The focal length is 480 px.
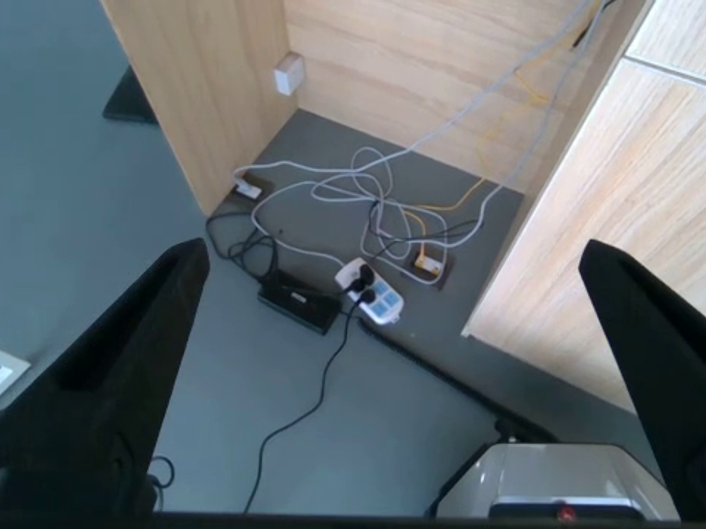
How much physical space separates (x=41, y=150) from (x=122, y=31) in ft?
2.153

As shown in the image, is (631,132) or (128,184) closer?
(631,132)

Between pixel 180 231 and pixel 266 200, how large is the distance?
0.224 metres

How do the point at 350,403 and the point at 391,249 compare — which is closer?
the point at 350,403

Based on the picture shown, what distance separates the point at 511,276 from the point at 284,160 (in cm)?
71.7

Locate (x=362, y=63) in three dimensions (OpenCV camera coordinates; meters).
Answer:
(0.026, -0.476, 1.167)

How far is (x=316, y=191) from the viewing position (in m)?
1.249

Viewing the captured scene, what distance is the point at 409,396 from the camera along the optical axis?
1032mm

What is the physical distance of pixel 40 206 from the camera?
3.990 feet

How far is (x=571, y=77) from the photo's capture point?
94.6cm

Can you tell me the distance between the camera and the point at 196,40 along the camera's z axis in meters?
0.955

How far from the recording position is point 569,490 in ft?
2.456

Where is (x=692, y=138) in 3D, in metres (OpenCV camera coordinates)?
(0.343, -0.127, 0.484)

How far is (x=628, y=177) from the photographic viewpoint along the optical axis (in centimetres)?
55.4

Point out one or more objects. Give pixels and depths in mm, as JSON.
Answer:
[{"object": "power strip", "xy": [371, 294], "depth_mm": 1114}]

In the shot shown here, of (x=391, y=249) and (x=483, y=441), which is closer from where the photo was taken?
(x=483, y=441)

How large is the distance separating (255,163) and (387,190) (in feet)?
1.166

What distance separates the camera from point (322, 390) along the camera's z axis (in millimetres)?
1030
